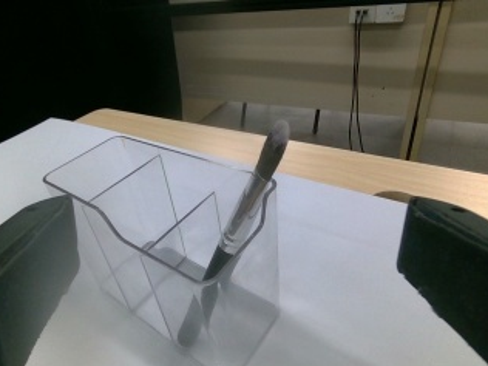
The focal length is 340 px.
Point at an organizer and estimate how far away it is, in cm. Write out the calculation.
Pixel: (155, 196)
Edge pixels: (84, 152), (277, 306)
Apparent size = sqrt((277 - 84)**2 + (306 - 152)**2) = 247 px
Actual size ~ 15.5 cm
Distance = focal length * actual size / apparent size = 340 * 15.5 / 247 = 21.3 cm
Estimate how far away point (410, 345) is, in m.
0.184
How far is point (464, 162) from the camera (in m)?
1.352
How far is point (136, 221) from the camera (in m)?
0.214
